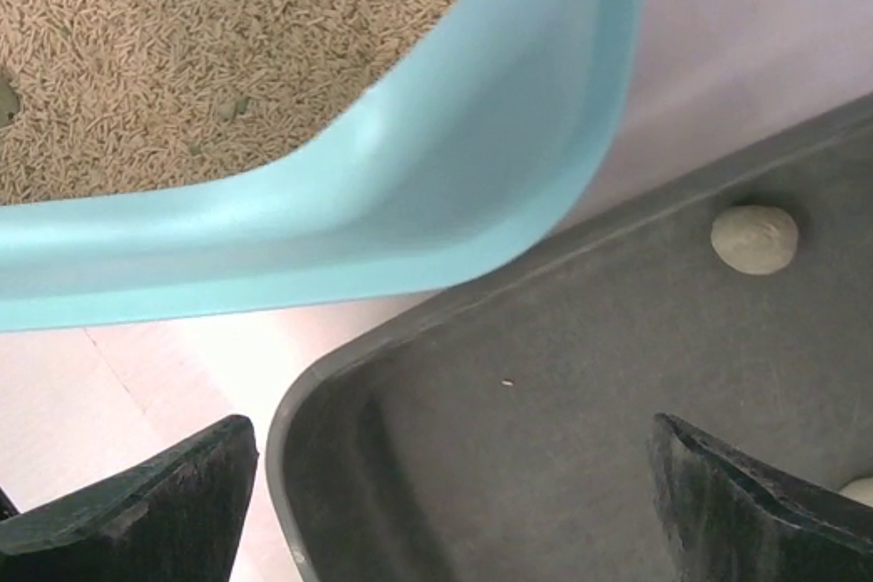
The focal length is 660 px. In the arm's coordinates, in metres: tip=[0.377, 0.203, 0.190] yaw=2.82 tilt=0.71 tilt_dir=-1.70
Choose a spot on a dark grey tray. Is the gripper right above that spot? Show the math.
Dark grey tray: at (460, 485)
Where the gripper would land: (507, 317)
Offset right in the image ≈ -0.023 m
Offset up in the image ≈ -0.088 m
Image right, in the arm's axes = (cos(yaw), sin(yaw)) = (cos(2.82), sin(2.82)) = (-0.949, 0.316)
Image up, in the arm's axes = (-sin(yaw), cos(yaw)) = (-0.316, -0.949)
Move = offset right * image right + offset up * image up = -0.023 * (-0.949, 0.316) + (-0.088) * (-0.316, -0.949) = (0.050, 0.076) m
New position = tip + move = (0.377, 0.203) + (0.050, 0.076) = (0.427, 0.279) m
Distance to move = sqrt(0.050^2 + 0.076^2) = 0.091 m
Lined up (within 0.02 m)? 0.091 >= 0.02, so no
